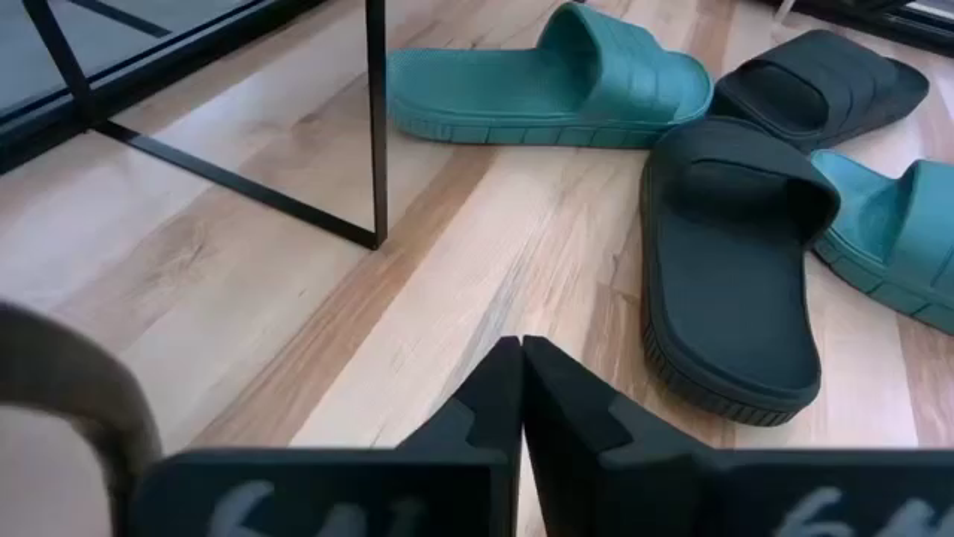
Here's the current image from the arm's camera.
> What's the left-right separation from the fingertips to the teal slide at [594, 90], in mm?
right: 64
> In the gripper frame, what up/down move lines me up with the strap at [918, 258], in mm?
down: 28
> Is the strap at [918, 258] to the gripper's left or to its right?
right
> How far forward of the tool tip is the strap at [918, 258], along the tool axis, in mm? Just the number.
160
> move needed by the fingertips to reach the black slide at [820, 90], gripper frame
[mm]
right: 243, up: 63, forward: 287
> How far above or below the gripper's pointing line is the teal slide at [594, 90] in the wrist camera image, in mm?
up: 61
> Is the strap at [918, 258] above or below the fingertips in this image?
above
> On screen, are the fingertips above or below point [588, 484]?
above
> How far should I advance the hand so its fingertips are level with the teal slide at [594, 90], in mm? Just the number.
245
